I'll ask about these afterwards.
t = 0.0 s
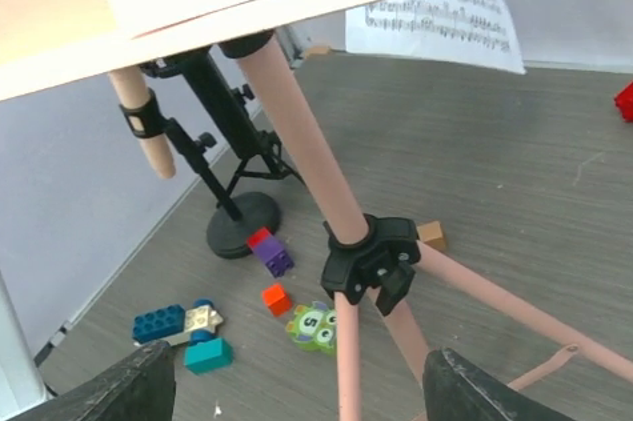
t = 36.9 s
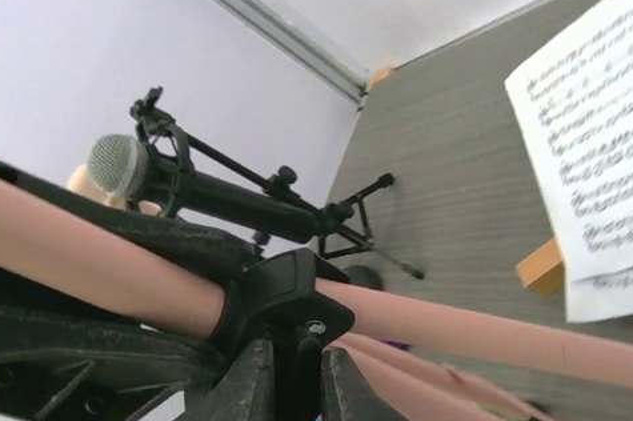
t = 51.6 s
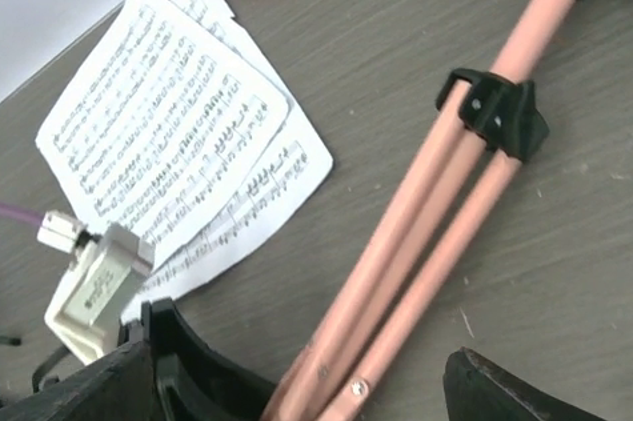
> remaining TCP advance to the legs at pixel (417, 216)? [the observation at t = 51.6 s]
Approximately 13.4cm
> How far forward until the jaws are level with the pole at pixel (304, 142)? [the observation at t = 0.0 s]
Approximately 14.5cm
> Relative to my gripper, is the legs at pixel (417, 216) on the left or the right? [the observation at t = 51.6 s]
Right
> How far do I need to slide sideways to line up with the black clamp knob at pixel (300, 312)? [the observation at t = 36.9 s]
Right 0.1cm
